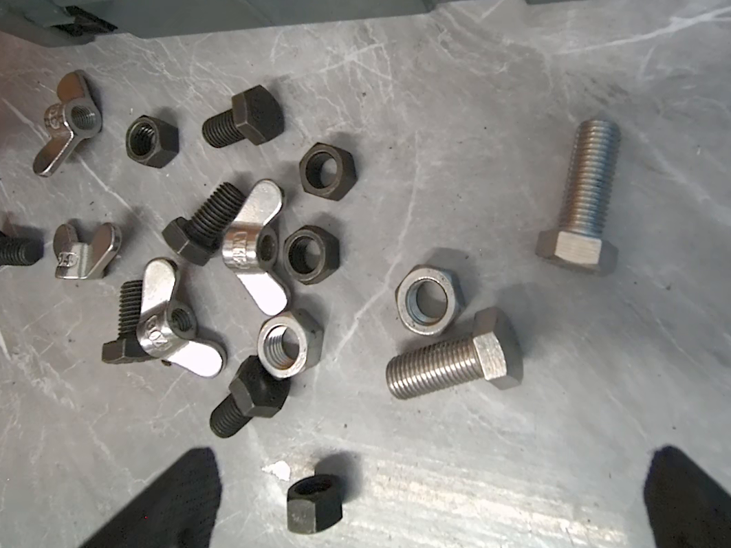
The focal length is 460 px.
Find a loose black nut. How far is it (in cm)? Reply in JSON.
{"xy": [314, 494], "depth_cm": 17.8}
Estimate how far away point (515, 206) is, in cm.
18.1
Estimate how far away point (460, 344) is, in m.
0.167
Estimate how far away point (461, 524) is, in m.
0.177
